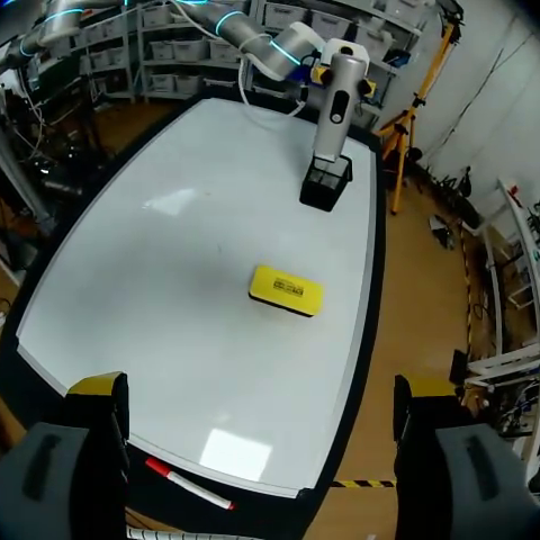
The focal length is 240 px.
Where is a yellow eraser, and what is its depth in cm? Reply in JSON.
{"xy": [286, 291], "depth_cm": 34.9}
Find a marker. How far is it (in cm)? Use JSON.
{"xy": [151, 461], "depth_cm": 23.1}
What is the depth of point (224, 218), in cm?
42.0
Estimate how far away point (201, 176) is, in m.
0.461
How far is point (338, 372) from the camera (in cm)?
33.1
